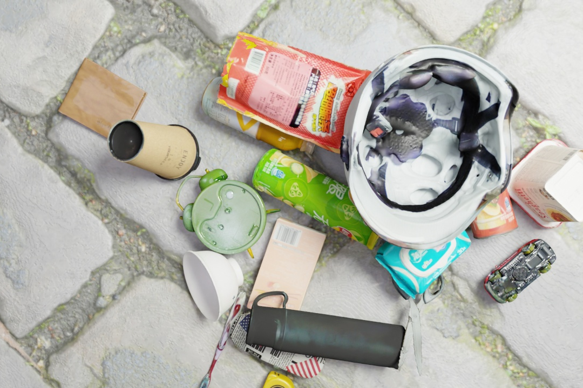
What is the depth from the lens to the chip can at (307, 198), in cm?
75.9
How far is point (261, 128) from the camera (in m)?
0.742
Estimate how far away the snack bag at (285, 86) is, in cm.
71.4
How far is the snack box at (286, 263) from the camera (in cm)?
80.8
